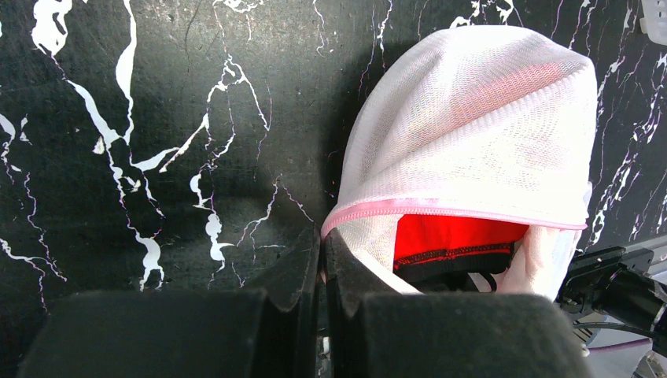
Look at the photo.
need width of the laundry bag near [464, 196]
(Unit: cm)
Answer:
9.6cm.
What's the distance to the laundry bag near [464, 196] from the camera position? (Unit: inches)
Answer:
4.6in.
